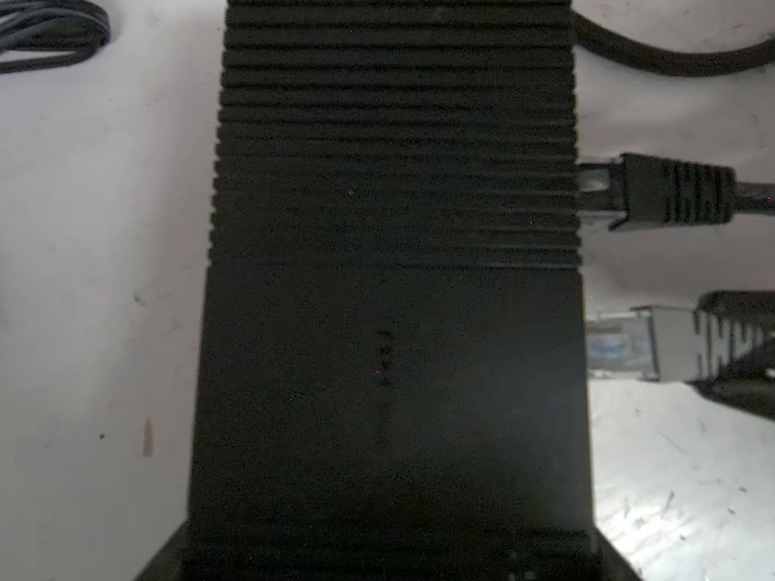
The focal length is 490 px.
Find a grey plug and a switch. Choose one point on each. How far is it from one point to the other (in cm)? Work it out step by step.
Grey plug: pixel (632, 344), depth ≈ 9.1 cm
Switch: pixel (390, 209), depth ≈ 8.8 cm
Difference across the image ≈ 5.1 cm
Depth difference = 9.1 - 8.8 = 0.3 cm
Straight-line distance = sqrt(difference across the image^2 + depth difference^2) = sqrt(5.1^2 + 0.3^2) = 5.1 cm
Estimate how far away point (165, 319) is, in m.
0.127
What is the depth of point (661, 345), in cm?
9.1
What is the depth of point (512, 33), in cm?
9.1
